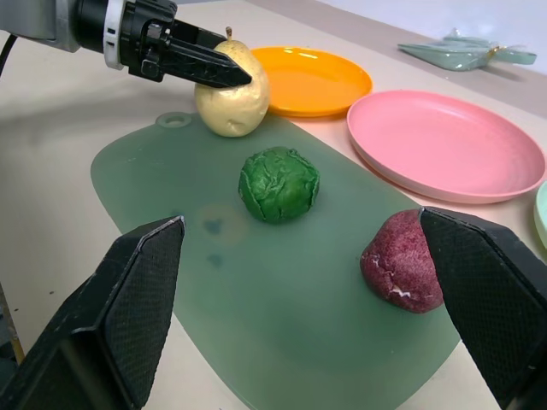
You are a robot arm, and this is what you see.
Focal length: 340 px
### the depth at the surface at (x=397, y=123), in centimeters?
I'd estimate 38.9 centimeters.

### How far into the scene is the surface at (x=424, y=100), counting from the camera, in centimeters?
41.3 centimeters.

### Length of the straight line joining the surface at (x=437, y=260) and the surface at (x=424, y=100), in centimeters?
37.9 centimeters

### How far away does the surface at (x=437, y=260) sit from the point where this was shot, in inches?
Looks like 3.6 inches.

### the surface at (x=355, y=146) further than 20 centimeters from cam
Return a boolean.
True

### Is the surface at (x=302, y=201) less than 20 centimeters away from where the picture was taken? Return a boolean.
False

